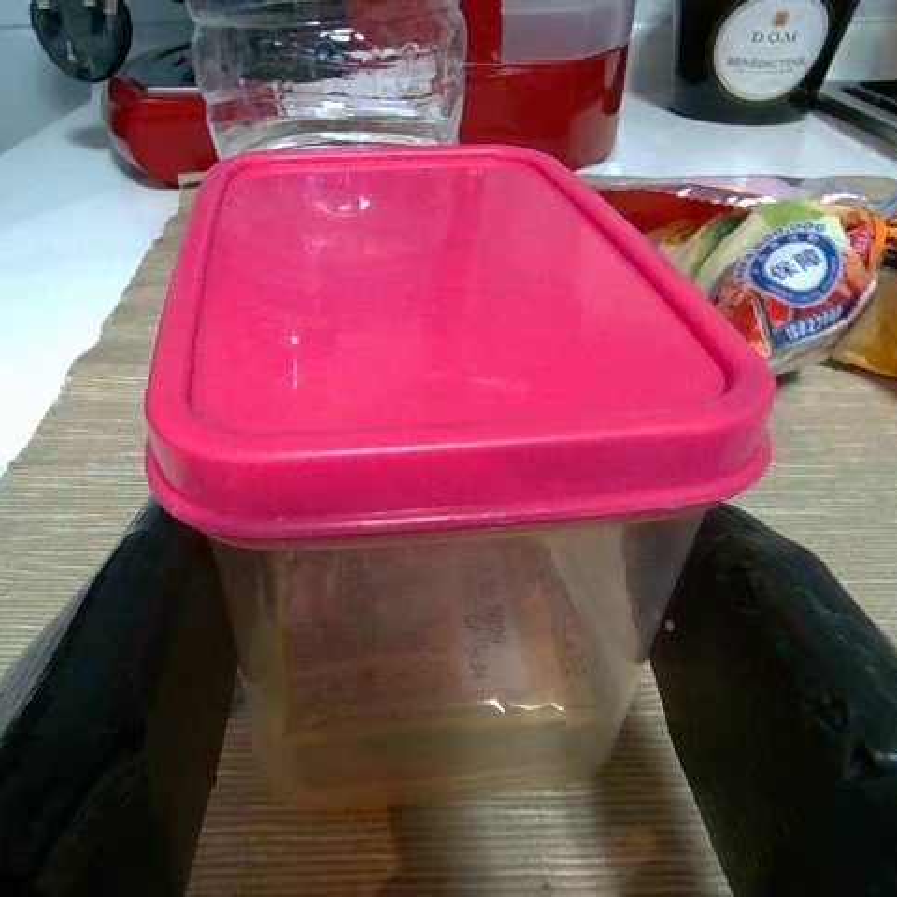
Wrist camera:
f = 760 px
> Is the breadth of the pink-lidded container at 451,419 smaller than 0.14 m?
yes
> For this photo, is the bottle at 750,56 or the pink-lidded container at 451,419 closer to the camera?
the pink-lidded container
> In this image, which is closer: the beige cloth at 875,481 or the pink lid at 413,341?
the pink lid
